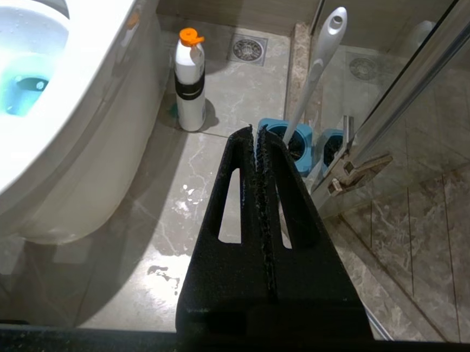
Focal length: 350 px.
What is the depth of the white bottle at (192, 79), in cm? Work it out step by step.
Real size ≈ 5.8 cm
Edge pixels: (175, 79), (205, 79)
Apparent size = 205 − 175 = 30 px
Distance from the camera = focal length × real size ÷ apparent size = 350 × 5.8 ÷ 30 = 67.7 cm
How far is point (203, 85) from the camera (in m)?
0.702
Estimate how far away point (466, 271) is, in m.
0.691
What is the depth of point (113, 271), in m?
0.686
